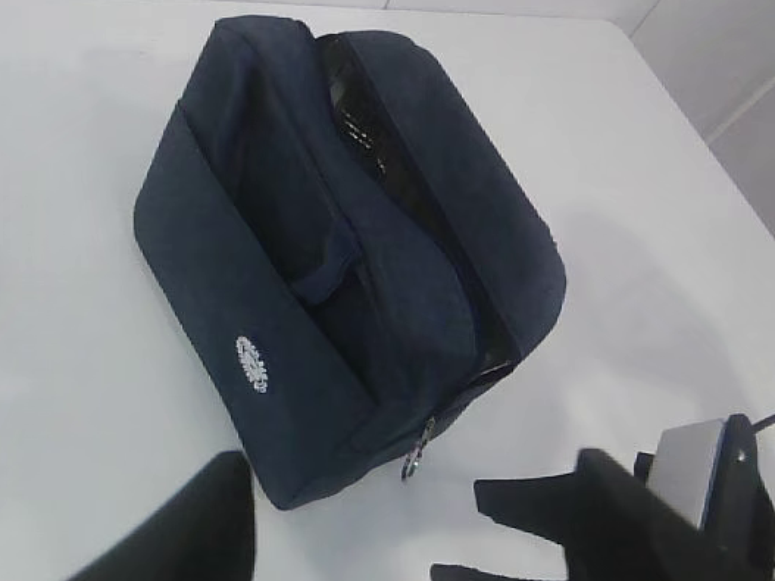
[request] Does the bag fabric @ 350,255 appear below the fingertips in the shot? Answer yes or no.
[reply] No.
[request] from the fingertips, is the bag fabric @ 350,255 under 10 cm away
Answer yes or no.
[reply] No.
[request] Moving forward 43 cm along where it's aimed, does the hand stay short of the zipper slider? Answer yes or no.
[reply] No.
